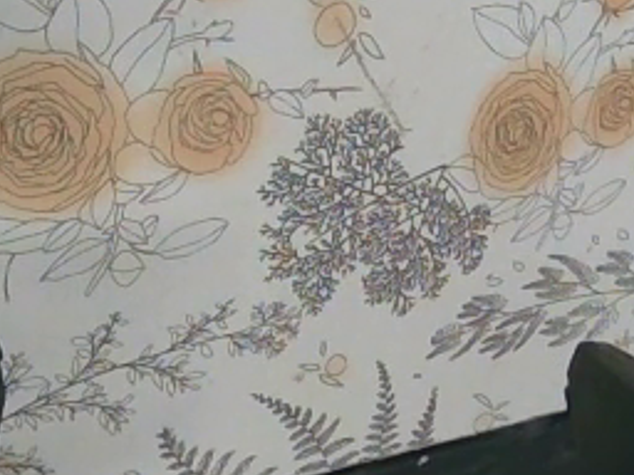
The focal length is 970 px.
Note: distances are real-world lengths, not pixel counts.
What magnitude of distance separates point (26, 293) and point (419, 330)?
12.7 centimetres

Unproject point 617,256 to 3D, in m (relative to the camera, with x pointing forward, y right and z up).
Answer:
(0.345, 0.106, -0.007)

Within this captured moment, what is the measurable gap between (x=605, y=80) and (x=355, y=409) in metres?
0.131

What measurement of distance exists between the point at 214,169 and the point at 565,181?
0.127 meters

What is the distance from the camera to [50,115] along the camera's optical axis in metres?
0.220

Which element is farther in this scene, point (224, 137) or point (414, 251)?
point (414, 251)

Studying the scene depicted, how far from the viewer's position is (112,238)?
0.239 metres

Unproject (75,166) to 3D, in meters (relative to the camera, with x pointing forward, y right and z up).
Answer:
(0.228, -0.057, 0.017)

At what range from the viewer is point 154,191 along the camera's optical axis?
241 millimetres

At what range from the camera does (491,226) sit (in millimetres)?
306

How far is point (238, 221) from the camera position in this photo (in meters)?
0.257

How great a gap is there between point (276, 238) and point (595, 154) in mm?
119

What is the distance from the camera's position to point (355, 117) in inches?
10.43

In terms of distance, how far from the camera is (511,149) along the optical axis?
0.299m

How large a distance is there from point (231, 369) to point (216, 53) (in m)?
0.089

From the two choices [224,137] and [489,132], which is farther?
[489,132]

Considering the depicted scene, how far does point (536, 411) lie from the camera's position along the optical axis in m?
0.351

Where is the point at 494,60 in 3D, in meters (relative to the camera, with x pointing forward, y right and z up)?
(0.283, 0.051, 0.051)

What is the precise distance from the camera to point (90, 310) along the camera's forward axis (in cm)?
24.3
